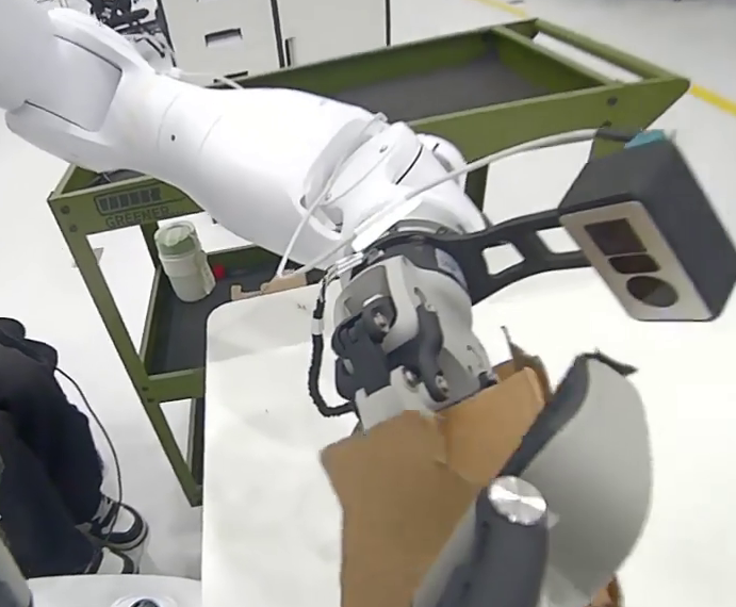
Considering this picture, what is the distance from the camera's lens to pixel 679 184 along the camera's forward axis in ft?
0.600

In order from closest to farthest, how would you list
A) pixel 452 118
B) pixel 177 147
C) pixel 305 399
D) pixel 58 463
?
pixel 177 147
pixel 305 399
pixel 452 118
pixel 58 463

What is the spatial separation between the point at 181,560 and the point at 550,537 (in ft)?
3.559

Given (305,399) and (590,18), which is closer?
(305,399)

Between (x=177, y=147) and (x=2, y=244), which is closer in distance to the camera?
(x=177, y=147)

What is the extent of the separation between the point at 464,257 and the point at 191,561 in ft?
3.196

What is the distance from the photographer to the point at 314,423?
1.680 ft

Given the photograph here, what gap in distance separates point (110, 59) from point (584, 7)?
14.423 feet

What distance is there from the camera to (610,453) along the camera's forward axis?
0.088 m

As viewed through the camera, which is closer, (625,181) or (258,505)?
(625,181)

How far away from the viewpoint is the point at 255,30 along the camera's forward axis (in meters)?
1.675

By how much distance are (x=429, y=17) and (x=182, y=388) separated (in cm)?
382.3

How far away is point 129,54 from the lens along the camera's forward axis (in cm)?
36.9

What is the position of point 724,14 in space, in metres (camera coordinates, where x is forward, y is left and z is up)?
(3.704, -2.248, 1.831)

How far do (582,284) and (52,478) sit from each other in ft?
2.722

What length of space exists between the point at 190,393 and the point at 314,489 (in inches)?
14.44

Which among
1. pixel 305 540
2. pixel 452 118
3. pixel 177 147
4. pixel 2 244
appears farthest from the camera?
pixel 2 244

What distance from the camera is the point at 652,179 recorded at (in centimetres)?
17.8

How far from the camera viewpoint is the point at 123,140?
1.196 ft

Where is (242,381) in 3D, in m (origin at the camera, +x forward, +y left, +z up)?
(0.559, 0.146, -0.089)

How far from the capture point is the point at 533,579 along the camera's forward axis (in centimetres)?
7.3

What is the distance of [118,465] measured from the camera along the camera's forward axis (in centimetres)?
112.8

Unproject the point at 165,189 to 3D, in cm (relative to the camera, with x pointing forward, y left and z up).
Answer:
(56.3, 23.6, 13.4)
